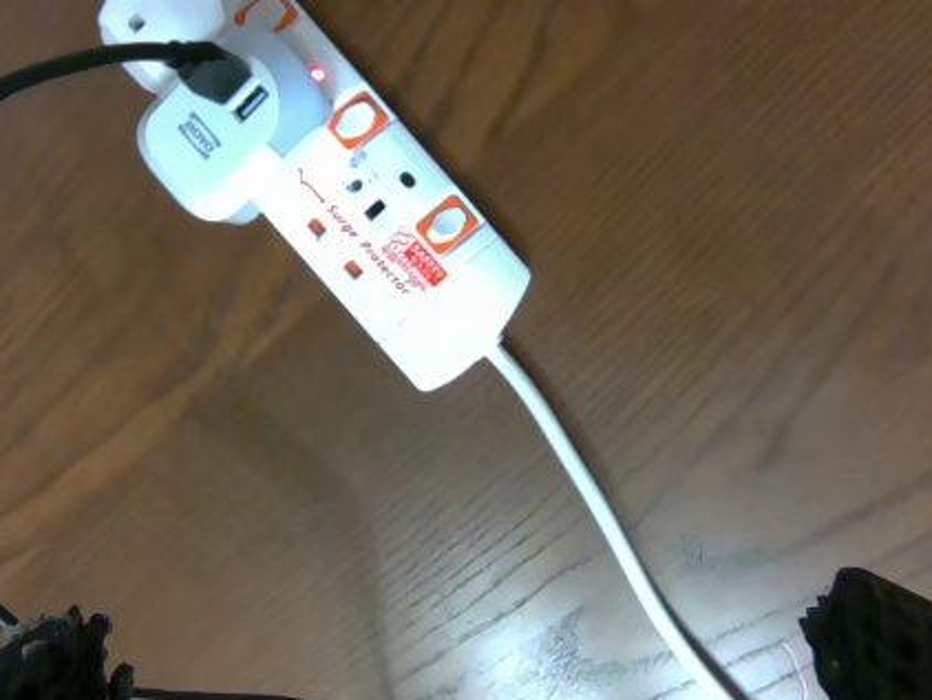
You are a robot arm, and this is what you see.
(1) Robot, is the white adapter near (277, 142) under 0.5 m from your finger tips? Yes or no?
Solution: yes
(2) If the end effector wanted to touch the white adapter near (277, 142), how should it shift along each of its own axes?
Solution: left 0.058 m, up 0.047 m, forward 0.199 m
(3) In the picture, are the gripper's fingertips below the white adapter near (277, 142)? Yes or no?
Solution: yes
